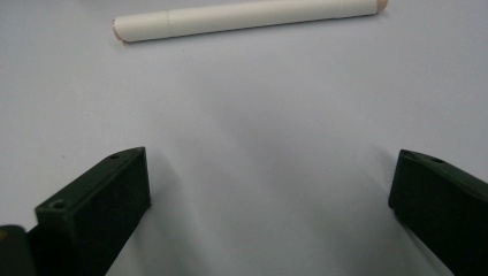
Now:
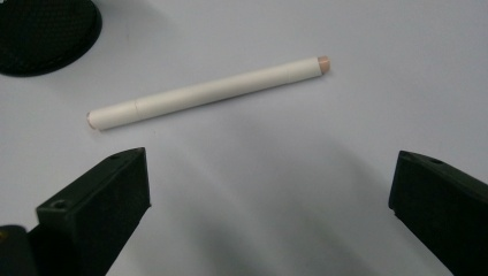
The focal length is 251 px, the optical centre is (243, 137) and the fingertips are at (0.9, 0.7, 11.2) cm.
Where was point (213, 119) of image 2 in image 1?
[246, 49]
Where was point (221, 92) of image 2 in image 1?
[262, 16]
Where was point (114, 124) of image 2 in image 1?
[141, 38]
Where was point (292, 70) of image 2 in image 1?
[345, 1]
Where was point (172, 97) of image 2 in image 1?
[208, 14]
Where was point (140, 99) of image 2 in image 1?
[174, 11]
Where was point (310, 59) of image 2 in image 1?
out of view
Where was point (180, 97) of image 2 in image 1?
[217, 15]
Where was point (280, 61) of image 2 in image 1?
out of view
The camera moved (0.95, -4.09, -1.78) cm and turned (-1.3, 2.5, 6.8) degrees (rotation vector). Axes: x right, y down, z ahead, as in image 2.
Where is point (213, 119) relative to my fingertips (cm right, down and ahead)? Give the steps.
Match in image 1: (246, 49)
Lens distortion: small
With the camera's turn undone = (246, 49) rotated by (1.3, -2.5, -6.8) degrees = (224, 43)
Shift in y = 43 − 119 = -76 px
Pixels from centre = 43 − 137 = -94 px
Depth = (focal length × move down − pixels from centre × move ahead) / shift = (251 × (-4.09) − (-94) × (-1.78)) / (-76) = (-1026.59 − 167.32) / (-76) = -1193.91 / (-76) = 15.7 cm
Right of the camera = (x − centre x) × depth / focal length = (213 − 243) × 15.7 / 251 = -1.9 cm
Down from the camera = (y − centre y) × depth / focal length = (119 − 137) × 15.7 / 251 = -1.1 cm
From the fingertips = (right, down, depth) − fingertips = (-1.9, -1.1, 15.7) − (0.9, 0.7, 11.2) = (-2.8, -1.8, 4.5) cm
Between the fingers? no
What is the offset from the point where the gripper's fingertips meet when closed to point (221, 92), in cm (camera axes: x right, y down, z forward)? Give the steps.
Match in image 1: (262, 16)
Lens distortion: small
With the camera's turn undone = (262, 16) rotated by (1.3, -2.5, -6.8) degrees = (236, 8)
Shift in y = 8 − 92 = -84 px
Pixels from centre = 8 − 137 = -129 px
Depth = (focal length × move down − pixels from centre × move ahead) / shift = (251 × (-4.09) − (-129) × (-1.78)) / (-84) = (-1026.59 − 229.62) / (-84) = -1256.21 / (-84) = 15.0 cm
Right of the camera = (x − centre x) × depth / focal length = (221 − 243) × 15.0 / 251 = -1.3 cm
Down from the camera = (y − centre y) × depth / focal length = (92 − 137) × 15.0 / 251 = -2.7 cm
From the fingertips = (right, down, depth) − fingertips = (-1.3, -2.7, 15.0) − (0.9, 0.7, 11.2) = (-2.2, -3.4, 3.8) cm
Between the fingers? no
